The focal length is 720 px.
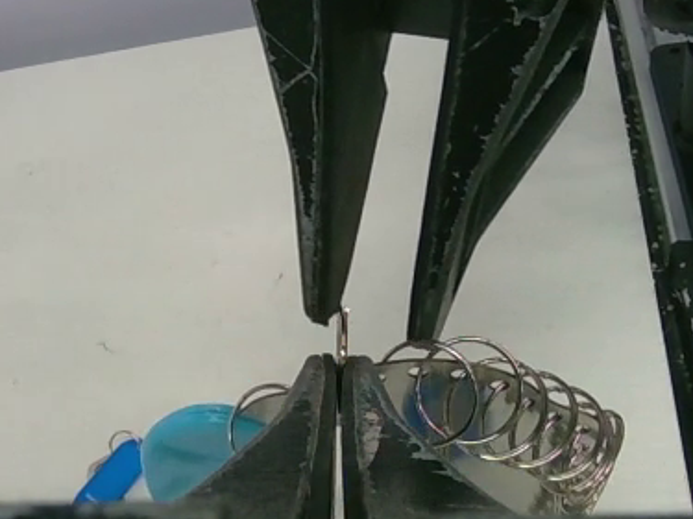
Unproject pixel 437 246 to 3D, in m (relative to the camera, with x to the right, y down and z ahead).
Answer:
(0.018, -0.003, 0.145)

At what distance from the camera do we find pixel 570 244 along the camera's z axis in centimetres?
39.2

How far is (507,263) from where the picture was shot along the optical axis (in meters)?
0.393

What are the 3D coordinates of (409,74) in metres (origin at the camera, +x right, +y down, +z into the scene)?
(0.047, -0.139, 0.545)

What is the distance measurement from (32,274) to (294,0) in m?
0.422

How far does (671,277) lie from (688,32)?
0.118 meters

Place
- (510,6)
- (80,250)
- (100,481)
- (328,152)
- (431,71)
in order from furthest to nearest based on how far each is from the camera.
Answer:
(431,71) → (80,250) → (100,481) → (328,152) → (510,6)

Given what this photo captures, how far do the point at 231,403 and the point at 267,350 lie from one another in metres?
0.037

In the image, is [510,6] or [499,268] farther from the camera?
[499,268]

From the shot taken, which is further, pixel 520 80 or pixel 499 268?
pixel 499 268

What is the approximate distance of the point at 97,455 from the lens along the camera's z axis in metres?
0.372

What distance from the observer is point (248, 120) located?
1.830ft

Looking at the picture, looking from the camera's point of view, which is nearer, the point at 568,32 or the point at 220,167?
the point at 568,32

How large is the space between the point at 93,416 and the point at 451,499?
35.2cm

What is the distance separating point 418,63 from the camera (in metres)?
0.552

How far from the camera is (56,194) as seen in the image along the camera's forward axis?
556 millimetres

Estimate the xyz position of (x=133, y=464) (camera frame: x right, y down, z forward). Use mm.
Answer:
(-105, 102, 355)

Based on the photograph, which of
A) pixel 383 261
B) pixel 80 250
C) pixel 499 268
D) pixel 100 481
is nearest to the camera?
pixel 100 481

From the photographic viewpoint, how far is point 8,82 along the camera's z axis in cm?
72.2

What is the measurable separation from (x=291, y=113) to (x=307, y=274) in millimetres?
36

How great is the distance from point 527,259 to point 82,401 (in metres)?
0.258

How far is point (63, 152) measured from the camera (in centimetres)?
59.6

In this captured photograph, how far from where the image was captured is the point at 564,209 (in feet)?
1.347
